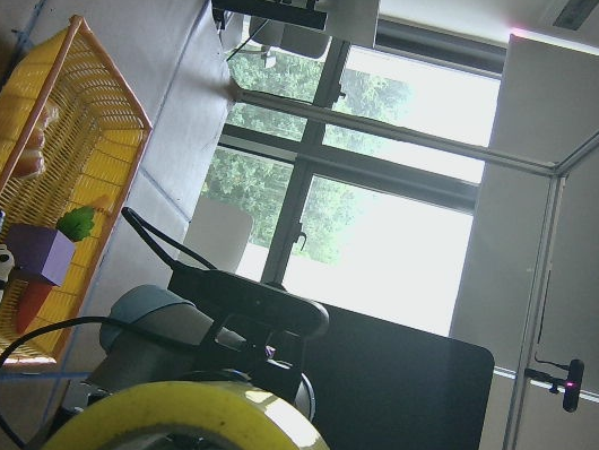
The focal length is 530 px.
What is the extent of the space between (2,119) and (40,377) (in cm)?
45.5

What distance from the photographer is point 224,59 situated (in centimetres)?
134.5

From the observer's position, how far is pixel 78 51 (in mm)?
662

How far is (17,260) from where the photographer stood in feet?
2.177

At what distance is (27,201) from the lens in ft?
2.309

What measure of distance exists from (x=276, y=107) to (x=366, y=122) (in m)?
0.254

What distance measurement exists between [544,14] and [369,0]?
172.5 cm

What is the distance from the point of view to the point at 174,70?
106.9cm

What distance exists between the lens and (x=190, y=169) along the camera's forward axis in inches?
51.48

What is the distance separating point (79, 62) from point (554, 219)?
1.155m

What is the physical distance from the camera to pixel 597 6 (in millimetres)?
2370

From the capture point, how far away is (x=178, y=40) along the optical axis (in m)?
1.052

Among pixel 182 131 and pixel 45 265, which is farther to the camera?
pixel 182 131

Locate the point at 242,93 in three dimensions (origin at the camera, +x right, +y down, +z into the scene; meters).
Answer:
(-0.160, -0.370, 1.493)

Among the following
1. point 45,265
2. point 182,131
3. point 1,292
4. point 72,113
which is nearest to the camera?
point 1,292

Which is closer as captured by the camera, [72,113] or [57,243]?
[57,243]

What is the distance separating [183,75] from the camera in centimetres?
112.1

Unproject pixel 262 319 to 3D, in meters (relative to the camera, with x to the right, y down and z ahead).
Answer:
(-0.024, 0.063, 0.350)

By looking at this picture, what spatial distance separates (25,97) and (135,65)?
1.122 ft

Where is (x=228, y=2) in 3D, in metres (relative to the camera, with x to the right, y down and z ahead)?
(-0.168, -0.529, 1.271)

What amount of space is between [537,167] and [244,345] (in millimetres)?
1227

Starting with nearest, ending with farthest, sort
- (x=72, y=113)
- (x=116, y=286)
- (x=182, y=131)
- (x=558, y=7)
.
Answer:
(x=72, y=113) → (x=116, y=286) → (x=182, y=131) → (x=558, y=7)
